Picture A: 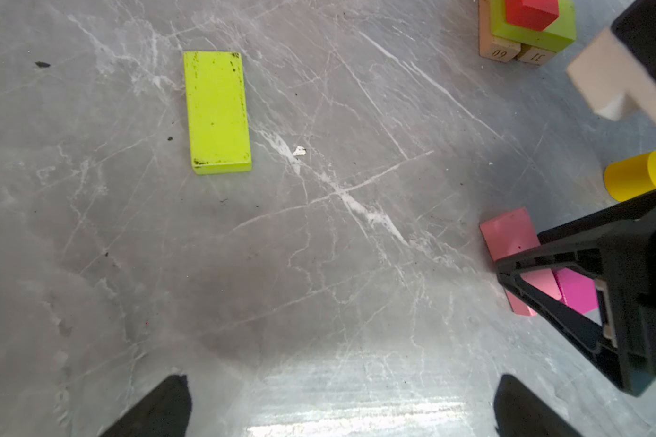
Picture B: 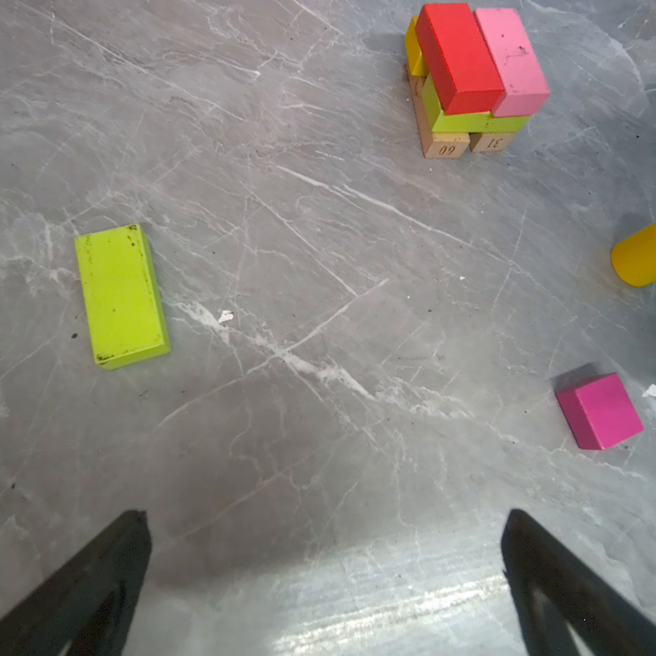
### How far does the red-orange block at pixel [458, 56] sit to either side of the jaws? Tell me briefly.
0.076 m to the right, roughly.

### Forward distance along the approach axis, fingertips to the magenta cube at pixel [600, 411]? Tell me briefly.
The magenta cube at pixel [600, 411]: 0.088 m.

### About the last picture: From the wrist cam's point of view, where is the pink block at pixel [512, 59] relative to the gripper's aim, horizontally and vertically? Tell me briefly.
Go 0.109 m to the right and 0.118 m up.

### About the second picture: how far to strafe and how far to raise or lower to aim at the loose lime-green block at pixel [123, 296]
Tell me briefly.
I'd say 0.092 m to the left and 0.020 m up.

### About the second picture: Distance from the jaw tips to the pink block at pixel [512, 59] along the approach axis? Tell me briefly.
0.186 m in the pointing direction.

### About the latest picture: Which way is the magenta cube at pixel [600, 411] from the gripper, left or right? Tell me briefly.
That's right.

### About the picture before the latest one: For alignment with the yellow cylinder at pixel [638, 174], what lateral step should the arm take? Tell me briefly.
Best guess: 0.218 m to the right.

